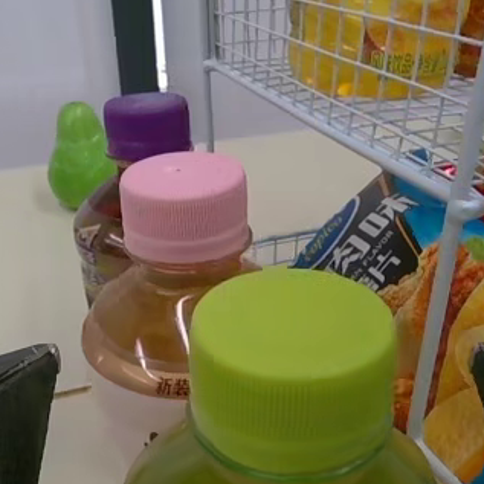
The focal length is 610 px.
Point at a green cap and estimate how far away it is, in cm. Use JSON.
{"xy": [293, 347], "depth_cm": 7.6}
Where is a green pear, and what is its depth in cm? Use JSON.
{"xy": [80, 167], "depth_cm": 49.3}
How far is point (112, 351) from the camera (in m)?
0.152
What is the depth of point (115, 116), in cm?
20.1
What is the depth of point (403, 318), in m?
0.216
